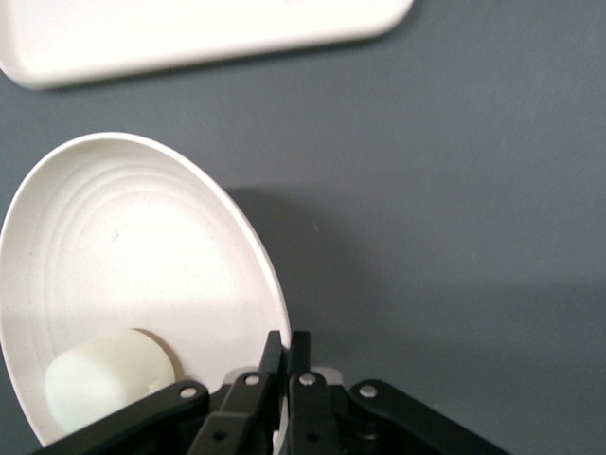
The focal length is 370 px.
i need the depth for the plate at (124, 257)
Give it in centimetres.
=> 20.7
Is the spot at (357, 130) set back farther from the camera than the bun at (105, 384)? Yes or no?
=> yes
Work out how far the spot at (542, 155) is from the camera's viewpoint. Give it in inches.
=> 9.7
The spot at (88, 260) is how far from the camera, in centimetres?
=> 21.0
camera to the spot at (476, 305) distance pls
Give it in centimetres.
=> 25.7
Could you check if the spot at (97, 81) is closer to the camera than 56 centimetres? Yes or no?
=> yes
